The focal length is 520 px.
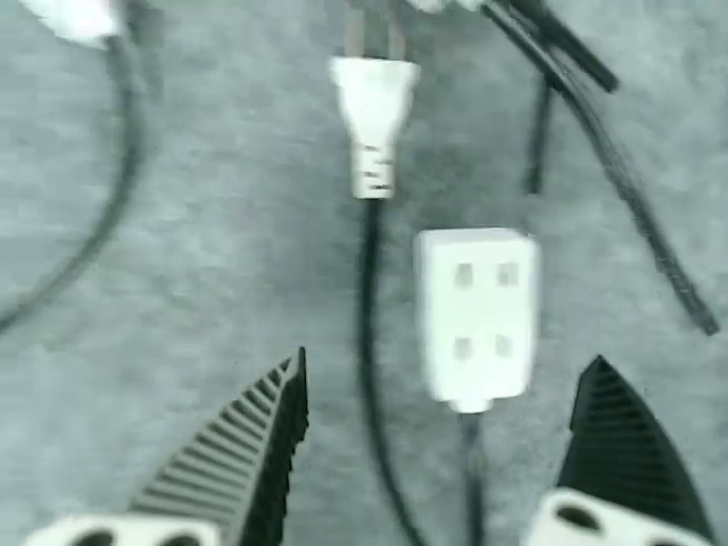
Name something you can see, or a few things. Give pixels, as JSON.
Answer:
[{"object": "white outlet socket", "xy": [478, 313]}]

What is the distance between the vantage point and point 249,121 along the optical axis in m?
0.14

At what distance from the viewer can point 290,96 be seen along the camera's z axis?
5.60 inches

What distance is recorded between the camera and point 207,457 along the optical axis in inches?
3.51

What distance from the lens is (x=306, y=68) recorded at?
140 mm
